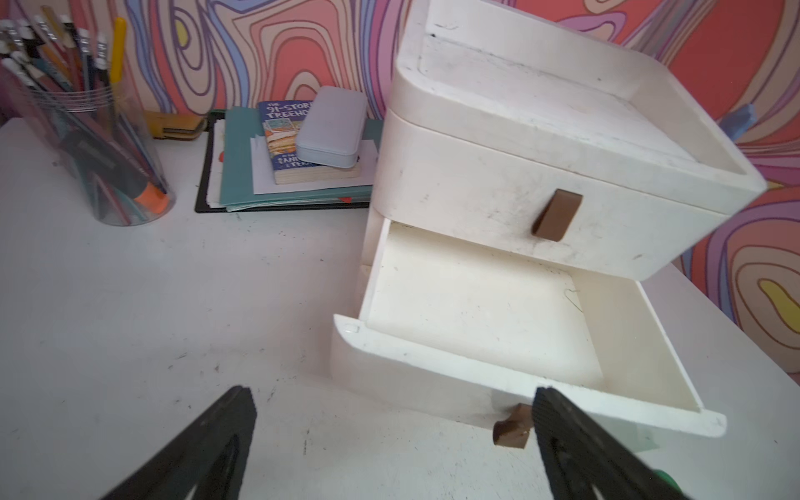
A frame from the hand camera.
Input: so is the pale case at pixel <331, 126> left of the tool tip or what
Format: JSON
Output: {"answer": true}
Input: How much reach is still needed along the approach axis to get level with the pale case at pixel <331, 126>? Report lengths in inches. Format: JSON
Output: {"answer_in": 15.9}
